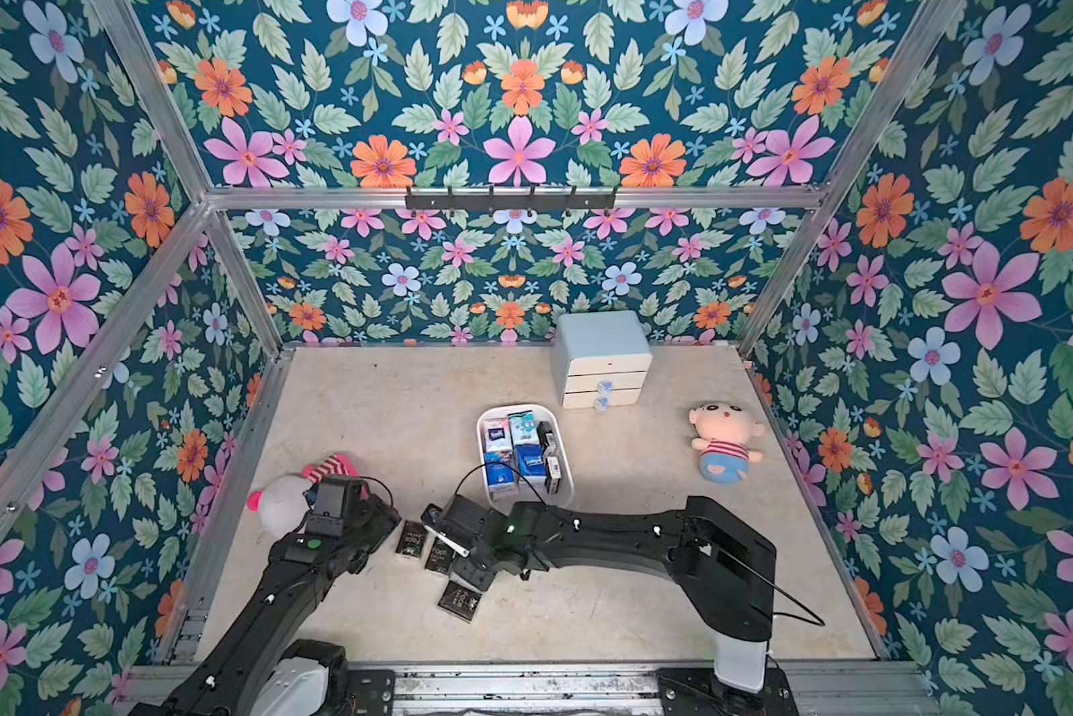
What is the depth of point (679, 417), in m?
1.105
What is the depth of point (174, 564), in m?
0.897
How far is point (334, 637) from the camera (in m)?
0.815
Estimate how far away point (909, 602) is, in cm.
80.1
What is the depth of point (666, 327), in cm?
123.1
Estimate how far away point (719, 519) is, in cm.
50.6
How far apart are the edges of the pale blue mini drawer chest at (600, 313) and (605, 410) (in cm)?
21.0
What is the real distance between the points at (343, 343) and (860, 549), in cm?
118.3
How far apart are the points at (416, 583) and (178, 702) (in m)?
0.474
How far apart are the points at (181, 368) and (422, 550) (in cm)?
56.5
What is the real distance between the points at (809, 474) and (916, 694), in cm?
39.8
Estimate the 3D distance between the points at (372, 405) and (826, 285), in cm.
97.9
